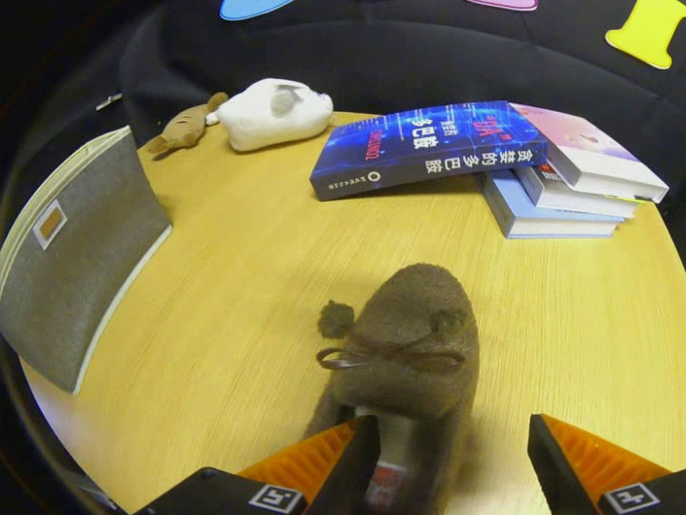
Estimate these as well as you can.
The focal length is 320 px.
**Estimate how far from the lens the brown slipper seen at [405, 370] is. Give it in metres. Return JSON.**
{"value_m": 0.151}

**Taking depth into account, what's the distance between the brown slipper seen at [405, 370] and the books seen at [492, 161], in metres? Return JSON.**
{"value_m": 0.278}

**Depth estimate for the books seen at [492, 161], please. Give it in metres. Return JSON.**
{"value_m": 0.309}

**Range to the desk seen at [239, 321], in metres? Return JSON.**
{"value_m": 0.278}

